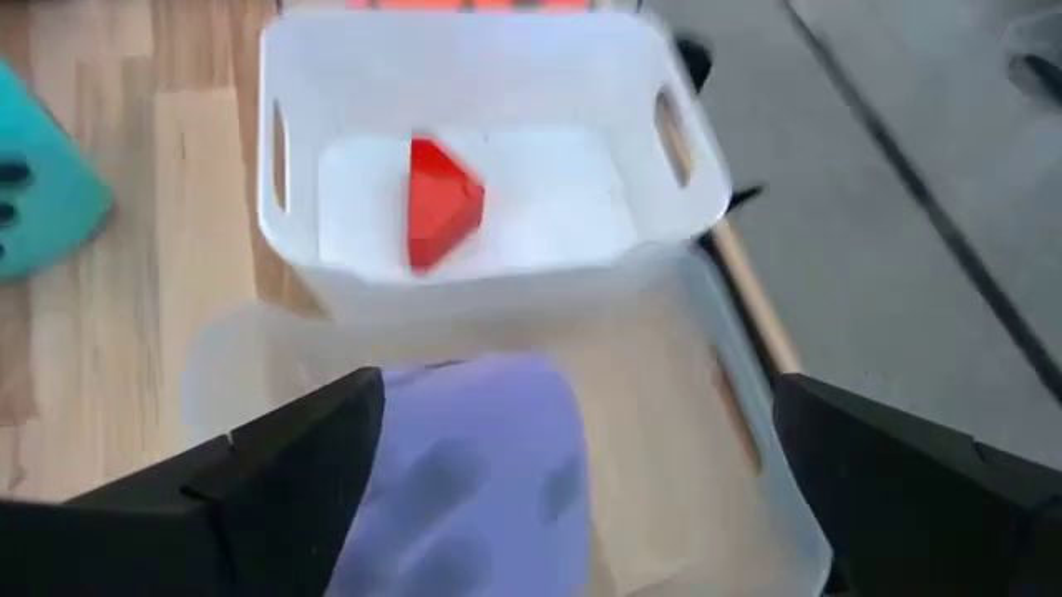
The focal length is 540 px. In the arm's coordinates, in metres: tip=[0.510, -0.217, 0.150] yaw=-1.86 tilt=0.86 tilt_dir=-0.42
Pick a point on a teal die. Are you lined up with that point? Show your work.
Teal die: pixel (53, 191)
Where the gripper would land if it went straight down: (501, 501)
Gap right in the picture ≈ -0.206 m
Gap up in the picture ≈ 0.117 m
Picture right, in the arm's axes = (cos(yaw), sin(yaw)) = (cos(-1.86), sin(-1.86)) = (-0.285, -0.958)
Picture up, in the arm's axes = (-sin(yaw), cos(yaw)) = (0.958, -0.285)
Move = gap right × picture right + gap up × picture up = -0.206 × (-0.285, -0.958) + 0.117 × (0.958, -0.285) = (0.171, 0.164) m
Goal = tip + move = (0.510, -0.217) + (0.171, 0.164) = (0.681, -0.053) m
Length of the move = √(0.171² + 0.164²) = 0.237 m
Lined up (within 0.02 m)? 0.237 ≥ 0.02, so no
